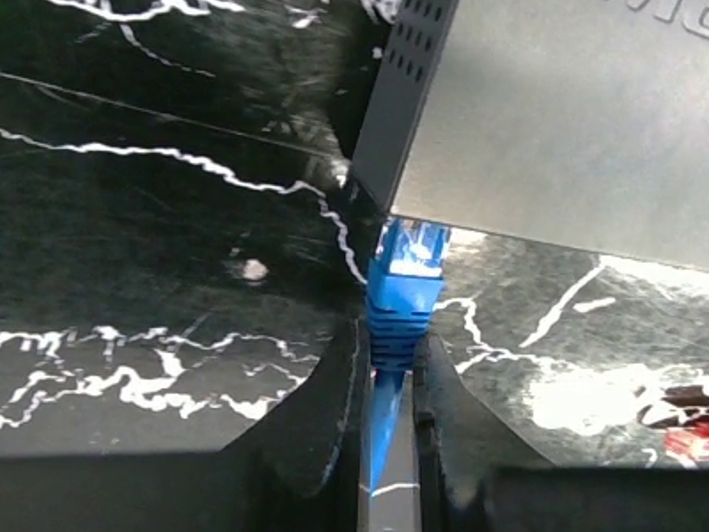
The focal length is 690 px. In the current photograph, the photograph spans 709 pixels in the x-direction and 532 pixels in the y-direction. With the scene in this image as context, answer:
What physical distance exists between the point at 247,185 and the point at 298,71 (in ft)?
0.08

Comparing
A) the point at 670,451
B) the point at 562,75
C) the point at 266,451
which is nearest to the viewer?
the point at 266,451

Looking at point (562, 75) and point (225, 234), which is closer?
point (562, 75)

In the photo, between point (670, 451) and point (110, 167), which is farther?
point (670, 451)

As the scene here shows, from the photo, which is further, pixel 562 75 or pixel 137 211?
pixel 137 211

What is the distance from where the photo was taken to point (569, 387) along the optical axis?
0.622 ft

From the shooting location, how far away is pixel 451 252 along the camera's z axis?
0.518 feet

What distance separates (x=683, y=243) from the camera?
14.0 centimetres

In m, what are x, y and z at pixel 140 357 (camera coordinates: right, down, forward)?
(-0.045, 0.019, 0.151)

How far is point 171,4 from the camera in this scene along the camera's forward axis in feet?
0.39

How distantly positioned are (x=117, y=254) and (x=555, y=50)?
90 millimetres

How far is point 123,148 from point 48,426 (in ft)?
0.21

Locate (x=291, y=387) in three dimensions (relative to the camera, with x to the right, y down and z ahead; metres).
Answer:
(-0.014, 0.029, 0.165)

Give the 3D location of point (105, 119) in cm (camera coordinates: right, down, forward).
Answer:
(-4.4, -2.6, 12.6)

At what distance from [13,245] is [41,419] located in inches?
1.62

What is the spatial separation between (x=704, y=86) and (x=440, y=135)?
2.08 inches

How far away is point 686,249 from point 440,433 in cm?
8.3

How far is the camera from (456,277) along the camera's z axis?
0.529 ft

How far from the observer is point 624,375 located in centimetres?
19.3

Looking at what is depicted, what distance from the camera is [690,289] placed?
0.18 m

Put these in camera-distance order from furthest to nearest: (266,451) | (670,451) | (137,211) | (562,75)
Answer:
1. (670,451)
2. (137,211)
3. (562,75)
4. (266,451)

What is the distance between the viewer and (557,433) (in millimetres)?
197

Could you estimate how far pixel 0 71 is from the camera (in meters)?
0.12
